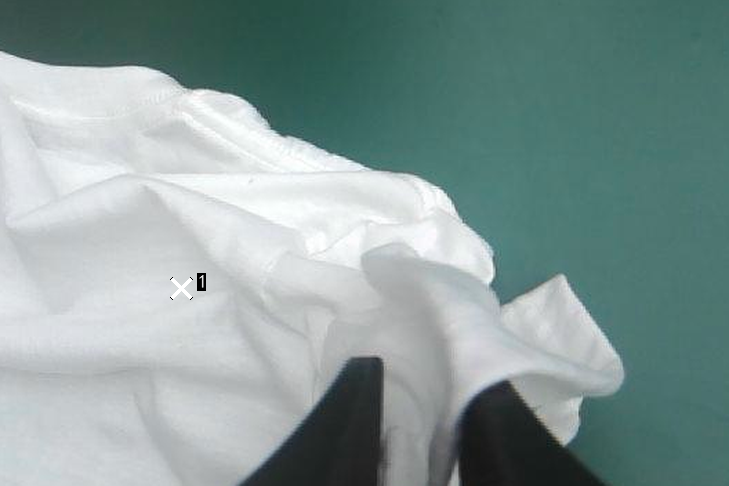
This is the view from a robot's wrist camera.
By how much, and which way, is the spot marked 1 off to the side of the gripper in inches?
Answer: 3.1in left
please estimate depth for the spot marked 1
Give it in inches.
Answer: 9.0in
